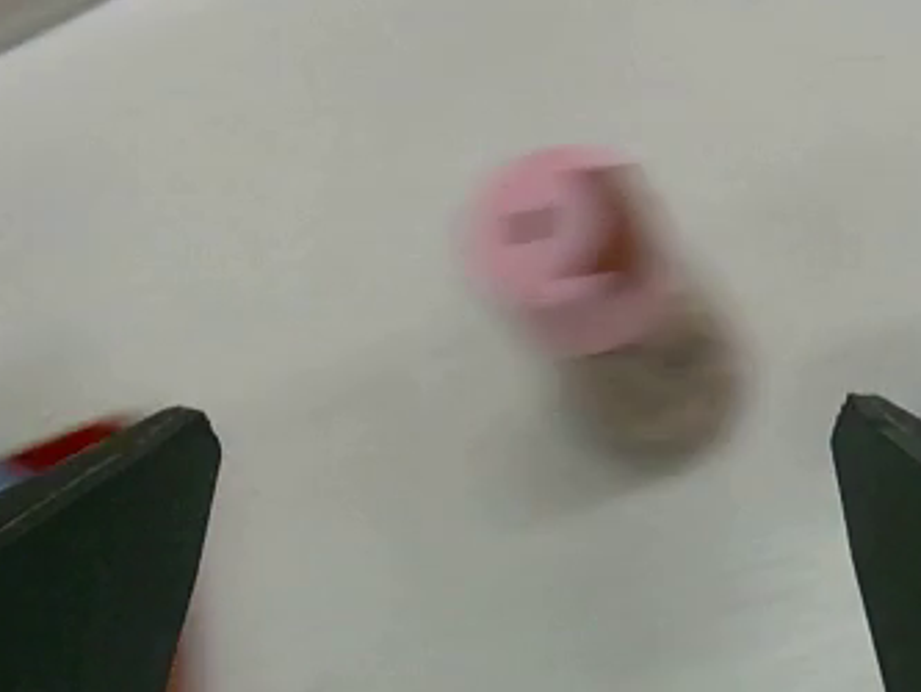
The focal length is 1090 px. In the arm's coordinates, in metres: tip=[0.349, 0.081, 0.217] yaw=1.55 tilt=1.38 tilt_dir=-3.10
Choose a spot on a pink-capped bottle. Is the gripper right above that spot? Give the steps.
Pink-capped bottle: at (582, 289)
Going straight down, the gripper lands at: (785, 660)
Offset right in the picture: about -0.025 m
Offset up in the picture: about 0.078 m
Picture right, in the arm's axes = (cos(yaw), sin(yaw)) = (cos(1.55), sin(1.55)) = (0.021, 1.000)
Picture up, in the arm's axes = (-sin(yaw), cos(yaw)) = (-1.000, 0.021)
Move = offset right * picture right + offset up * picture up = -0.025 * (0.021, 1.000) + 0.078 * (-1.000, 0.021) = (-0.079, -0.023) m
New position = tip + move = (0.349, 0.081) + (-0.079, -0.023) = (0.270, 0.058) m
Length of the move = sqrt((-0.079)^2 + (-0.023)^2) = 0.082 m
Lined up (within 0.02 m)? 0.082 >= 0.02, so no
